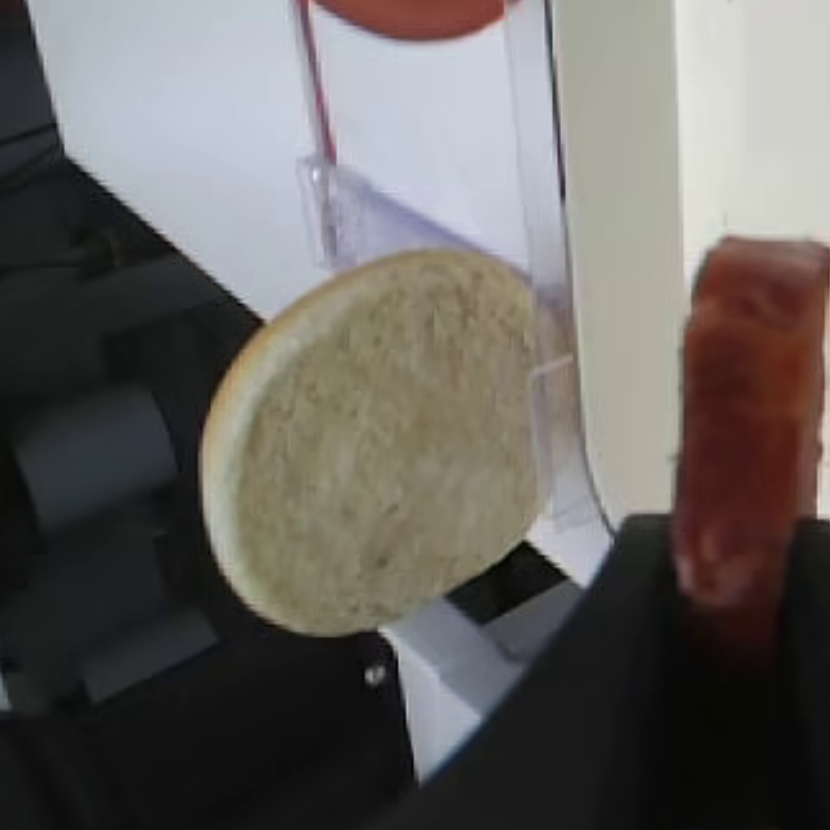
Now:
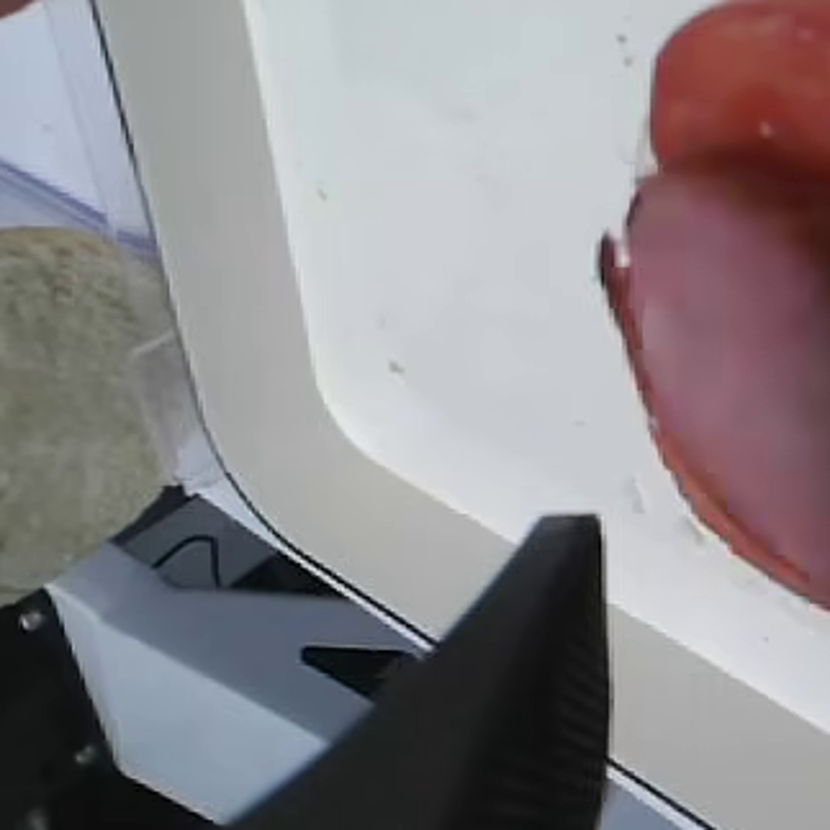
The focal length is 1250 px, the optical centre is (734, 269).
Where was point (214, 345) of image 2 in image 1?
[606, 371]
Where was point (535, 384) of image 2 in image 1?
out of view
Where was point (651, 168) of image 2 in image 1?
out of view
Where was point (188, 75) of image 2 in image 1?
[620, 94]
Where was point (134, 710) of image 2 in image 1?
hidden
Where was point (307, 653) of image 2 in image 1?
hidden
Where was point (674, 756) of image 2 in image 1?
out of view
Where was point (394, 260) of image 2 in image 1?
hidden
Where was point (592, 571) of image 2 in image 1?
on the gripper
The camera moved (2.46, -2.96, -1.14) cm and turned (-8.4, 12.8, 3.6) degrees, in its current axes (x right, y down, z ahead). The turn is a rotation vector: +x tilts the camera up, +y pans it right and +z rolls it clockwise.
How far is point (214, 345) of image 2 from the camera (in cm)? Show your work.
Match in image 1: (606, 371)
Lens distortion: small
Without the rotation = (606, 371) rotated by (8.4, -12.8, -3.6) degrees = (314, 205)
Shift in y = 205 − 345 = -140 px
Pixels from centre = 205 − 269 = -64 px
Depth = (focal length × move down − pixels from centre × move ahead) / shift = (1250 × (-2.96) − (-64) × (-1.14)) / (-140) = (-3700 − 72.96) / (-140) = -3772.96 / (-140) = 26.9 cm
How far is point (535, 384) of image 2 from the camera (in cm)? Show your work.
Match in image 1: out of view, so can't triangulate
Estimated depth ≈ 24.1 cm
